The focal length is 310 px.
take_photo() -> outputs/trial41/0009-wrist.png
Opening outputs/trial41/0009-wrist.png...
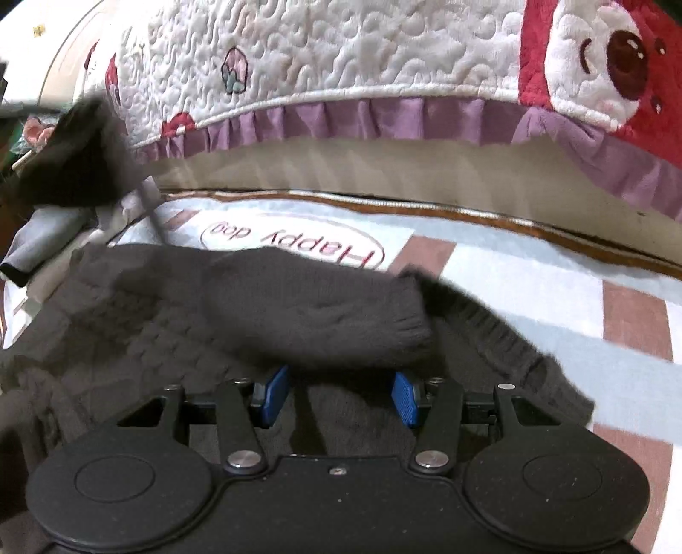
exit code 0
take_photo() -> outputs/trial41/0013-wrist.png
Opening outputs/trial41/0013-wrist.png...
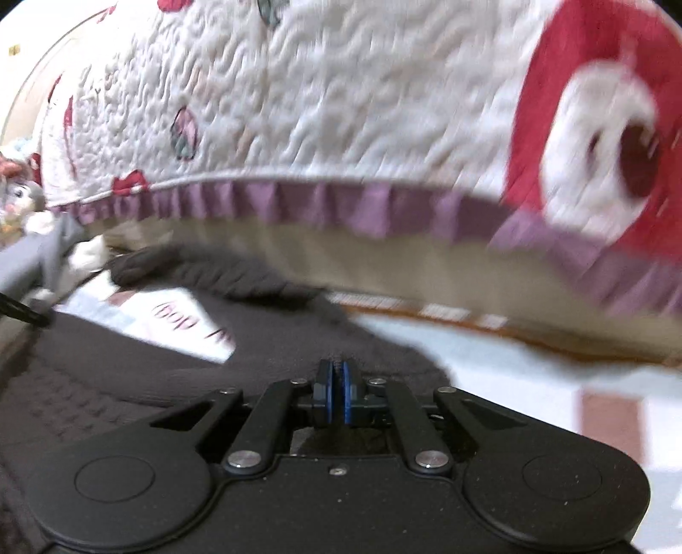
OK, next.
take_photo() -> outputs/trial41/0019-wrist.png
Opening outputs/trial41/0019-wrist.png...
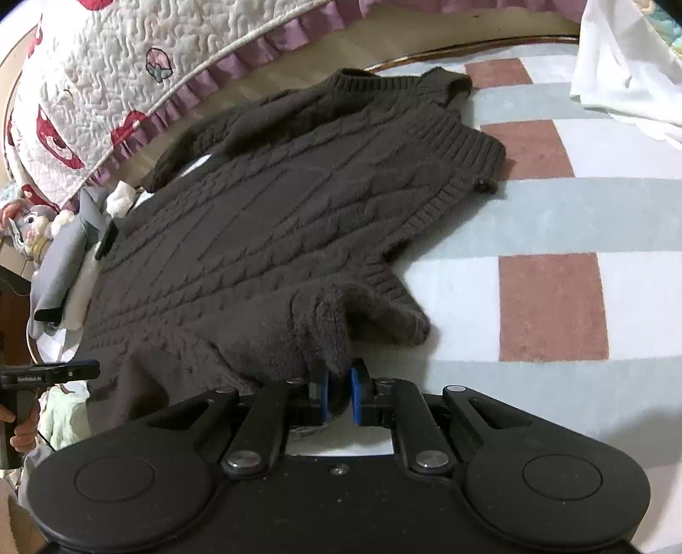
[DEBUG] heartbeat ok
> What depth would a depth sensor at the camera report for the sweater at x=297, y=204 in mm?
Approx. 287mm
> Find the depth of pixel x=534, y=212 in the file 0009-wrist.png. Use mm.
Approx. 255mm
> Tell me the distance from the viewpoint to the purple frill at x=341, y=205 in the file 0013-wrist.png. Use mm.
Approx. 270mm
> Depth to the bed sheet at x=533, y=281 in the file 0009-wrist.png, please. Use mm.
Approx. 214mm
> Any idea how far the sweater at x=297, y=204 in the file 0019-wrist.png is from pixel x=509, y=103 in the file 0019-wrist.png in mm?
Approx. 228mm
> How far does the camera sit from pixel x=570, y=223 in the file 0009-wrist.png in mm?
Approx. 237mm
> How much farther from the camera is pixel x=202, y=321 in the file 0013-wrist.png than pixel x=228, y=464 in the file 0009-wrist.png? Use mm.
279mm
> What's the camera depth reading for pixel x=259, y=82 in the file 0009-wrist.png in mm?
Approx. 320mm
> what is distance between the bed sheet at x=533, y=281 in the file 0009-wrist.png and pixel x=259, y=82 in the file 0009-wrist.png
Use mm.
Approx. 370mm
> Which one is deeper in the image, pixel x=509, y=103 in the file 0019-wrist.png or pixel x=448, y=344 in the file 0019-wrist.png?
Pixel x=509, y=103 in the file 0019-wrist.png
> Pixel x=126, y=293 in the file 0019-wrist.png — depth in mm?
Approx. 414mm
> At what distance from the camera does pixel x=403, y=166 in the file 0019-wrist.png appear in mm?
Approx. 224mm
